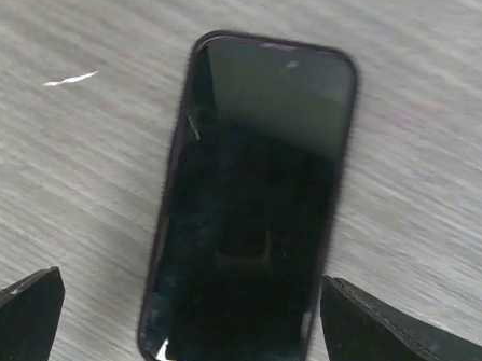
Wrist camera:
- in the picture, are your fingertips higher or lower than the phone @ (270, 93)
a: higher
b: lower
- b
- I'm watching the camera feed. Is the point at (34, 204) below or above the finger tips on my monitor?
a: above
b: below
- a
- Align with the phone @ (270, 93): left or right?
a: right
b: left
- a
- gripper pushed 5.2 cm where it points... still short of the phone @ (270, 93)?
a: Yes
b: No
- a
